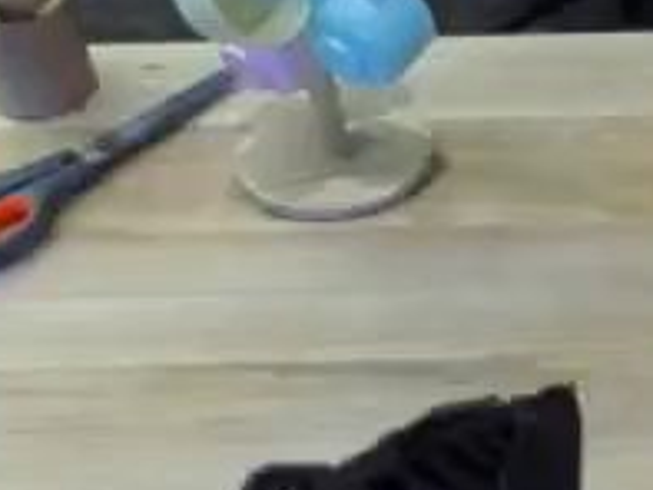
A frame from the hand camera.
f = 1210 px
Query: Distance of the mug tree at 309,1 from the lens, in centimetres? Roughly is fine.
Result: 55 cm
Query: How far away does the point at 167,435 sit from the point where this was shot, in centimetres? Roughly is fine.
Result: 52 cm
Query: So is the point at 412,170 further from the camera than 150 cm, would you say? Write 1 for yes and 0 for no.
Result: 0
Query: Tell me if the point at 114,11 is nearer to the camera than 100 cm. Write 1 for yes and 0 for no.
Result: 0
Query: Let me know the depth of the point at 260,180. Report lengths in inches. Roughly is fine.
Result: 25 in
